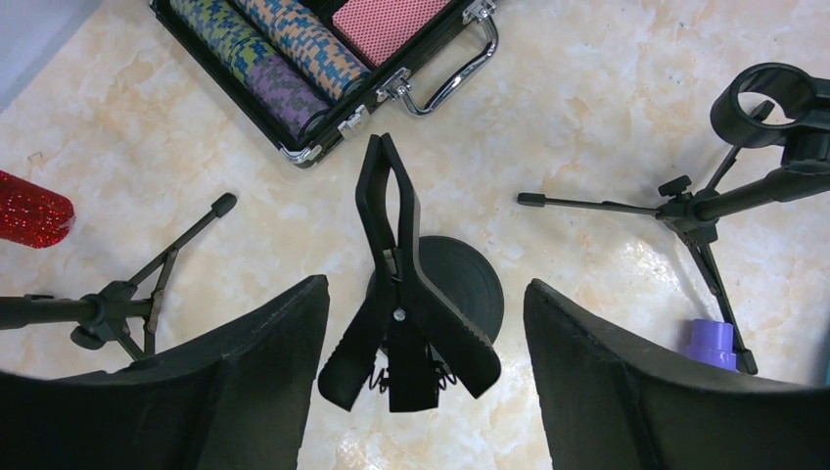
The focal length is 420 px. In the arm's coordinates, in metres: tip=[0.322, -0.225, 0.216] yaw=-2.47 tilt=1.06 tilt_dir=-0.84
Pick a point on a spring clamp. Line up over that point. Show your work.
Spring clamp: pixel (401, 284)
Spot straight below the gripper: (421, 289)
Offset right in the picture ≈ -0.003 m
Offset up in the picture ≈ 0.000 m
Picture right, in the arm's axes = (cos(yaw), sin(yaw)) = (cos(-2.47), sin(-2.47)) = (-0.783, -0.622)
Picture up, in the arm's axes = (-sin(yaw), cos(yaw)) = (0.622, -0.783)
Move = offset right × picture right + offset up × picture up = -0.003 × (-0.783, -0.622) + 0.000 × (0.622, -0.783) = (0.002, 0.002) m
Target = tip + move = (0.322, -0.225) + (0.002, 0.002) = (0.324, -0.223) m
Length of the move = √(0.002² + 0.002²) = 0.003 m
Already lined up (within 0.02 m)? 0.003 < 0.02, so yes
